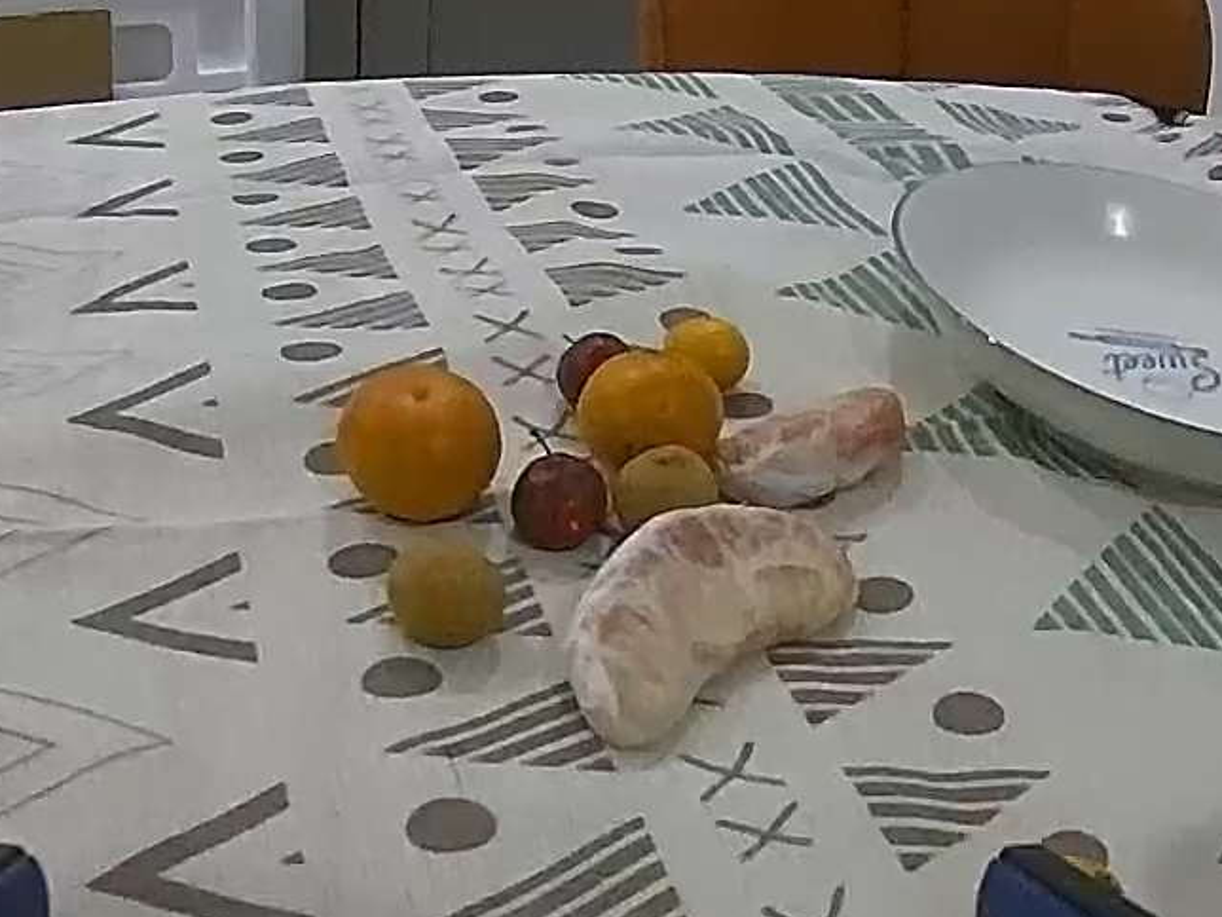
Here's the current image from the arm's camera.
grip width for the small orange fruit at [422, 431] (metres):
0.042
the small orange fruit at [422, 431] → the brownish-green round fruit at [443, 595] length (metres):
0.050
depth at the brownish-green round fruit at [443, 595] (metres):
0.328
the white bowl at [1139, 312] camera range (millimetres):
491
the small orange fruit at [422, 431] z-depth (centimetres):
35.8
